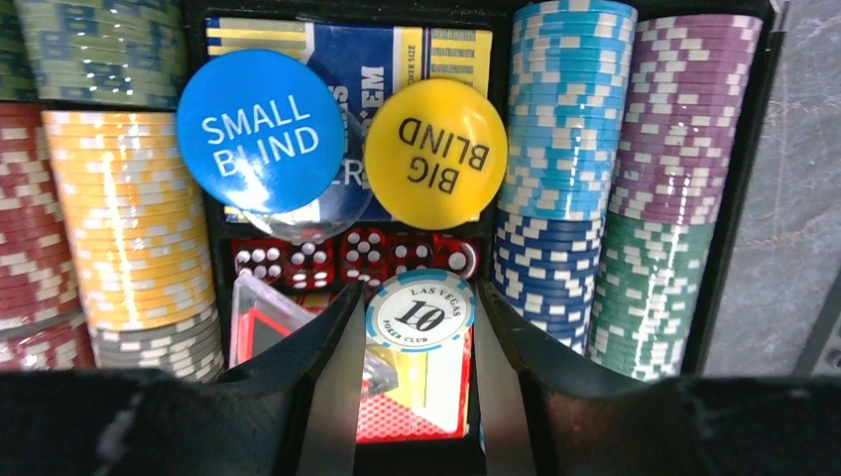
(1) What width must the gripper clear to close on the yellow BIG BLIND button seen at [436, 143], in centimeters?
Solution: 5.0 cm
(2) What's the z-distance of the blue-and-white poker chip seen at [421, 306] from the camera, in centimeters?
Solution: 14.8 cm
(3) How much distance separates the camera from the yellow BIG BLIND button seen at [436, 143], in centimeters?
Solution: 14.2 cm
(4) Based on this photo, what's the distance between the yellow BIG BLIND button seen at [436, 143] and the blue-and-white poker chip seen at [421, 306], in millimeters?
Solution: 56 mm
